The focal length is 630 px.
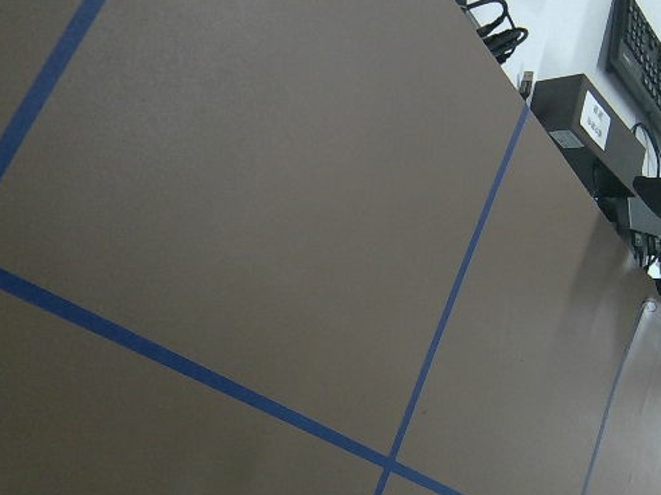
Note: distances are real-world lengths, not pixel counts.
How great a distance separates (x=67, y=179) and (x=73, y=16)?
0.091m

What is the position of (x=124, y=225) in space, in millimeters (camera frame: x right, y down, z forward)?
(-125, -13, 379)

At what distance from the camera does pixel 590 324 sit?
808mm

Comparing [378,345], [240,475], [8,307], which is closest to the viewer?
[8,307]

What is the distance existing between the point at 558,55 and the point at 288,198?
0.616 m

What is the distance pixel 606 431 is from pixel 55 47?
2.687 ft

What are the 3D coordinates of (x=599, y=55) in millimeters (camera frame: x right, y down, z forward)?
(420, -299, 999)

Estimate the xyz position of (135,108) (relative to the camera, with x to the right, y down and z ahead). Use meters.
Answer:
(-0.118, -0.084, 0.383)

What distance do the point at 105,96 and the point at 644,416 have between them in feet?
2.972

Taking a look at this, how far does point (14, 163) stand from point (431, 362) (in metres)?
0.397

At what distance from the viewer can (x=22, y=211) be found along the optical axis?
0.340 m

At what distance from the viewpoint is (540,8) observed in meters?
0.874

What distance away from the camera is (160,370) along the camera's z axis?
398 millimetres

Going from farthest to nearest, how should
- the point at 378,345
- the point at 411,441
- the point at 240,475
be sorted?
the point at 411,441 > the point at 378,345 > the point at 240,475

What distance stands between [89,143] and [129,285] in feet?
0.287

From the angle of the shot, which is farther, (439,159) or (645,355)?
(645,355)

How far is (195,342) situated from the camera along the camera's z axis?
1.361ft

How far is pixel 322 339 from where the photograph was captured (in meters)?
0.492

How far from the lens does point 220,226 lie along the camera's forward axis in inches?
16.75

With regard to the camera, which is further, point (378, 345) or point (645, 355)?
point (645, 355)

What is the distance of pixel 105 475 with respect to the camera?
14.75 inches

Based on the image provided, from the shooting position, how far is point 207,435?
1.388 ft

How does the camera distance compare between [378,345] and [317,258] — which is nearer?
[317,258]
